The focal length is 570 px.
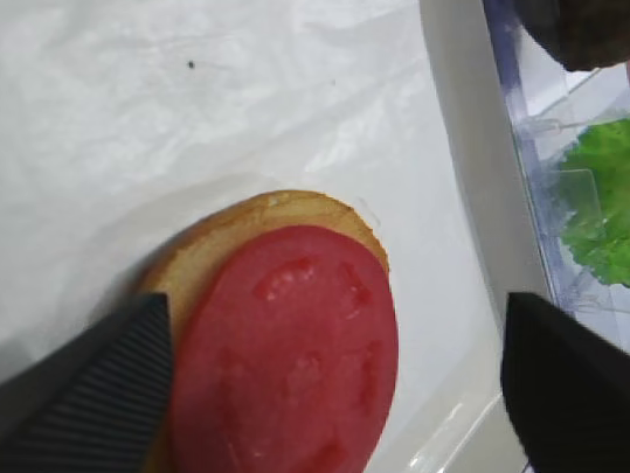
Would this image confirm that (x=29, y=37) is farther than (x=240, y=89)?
No

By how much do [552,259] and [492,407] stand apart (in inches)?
3.71

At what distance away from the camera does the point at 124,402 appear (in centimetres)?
10.0

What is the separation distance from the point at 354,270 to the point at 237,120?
59mm

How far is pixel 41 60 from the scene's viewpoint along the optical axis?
5.45 inches

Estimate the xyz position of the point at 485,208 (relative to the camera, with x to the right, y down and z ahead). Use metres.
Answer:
(0.077, -0.013, 0.257)

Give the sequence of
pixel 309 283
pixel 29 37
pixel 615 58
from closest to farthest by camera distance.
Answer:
pixel 29 37 < pixel 309 283 < pixel 615 58

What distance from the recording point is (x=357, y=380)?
18.4cm

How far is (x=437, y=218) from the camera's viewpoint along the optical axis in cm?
24.3

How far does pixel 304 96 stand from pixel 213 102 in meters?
0.035

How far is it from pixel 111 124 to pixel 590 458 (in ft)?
0.424

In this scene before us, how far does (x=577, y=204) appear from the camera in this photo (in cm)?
29.9

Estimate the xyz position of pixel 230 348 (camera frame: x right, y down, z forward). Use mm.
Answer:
(-22, 29, 151)

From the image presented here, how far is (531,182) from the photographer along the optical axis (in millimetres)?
301

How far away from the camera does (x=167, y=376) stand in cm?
12.0

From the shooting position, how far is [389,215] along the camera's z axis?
0.728 ft

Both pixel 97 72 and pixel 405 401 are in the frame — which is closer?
pixel 97 72

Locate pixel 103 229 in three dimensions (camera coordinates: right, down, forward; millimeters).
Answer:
(-54, -2, 150)

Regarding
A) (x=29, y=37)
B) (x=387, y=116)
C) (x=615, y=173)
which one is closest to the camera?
(x=29, y=37)

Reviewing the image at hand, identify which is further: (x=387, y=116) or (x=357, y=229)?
(x=387, y=116)

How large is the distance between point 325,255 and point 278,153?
38mm

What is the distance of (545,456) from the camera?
10.2 cm

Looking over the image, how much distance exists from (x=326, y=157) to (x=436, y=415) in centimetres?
12.4
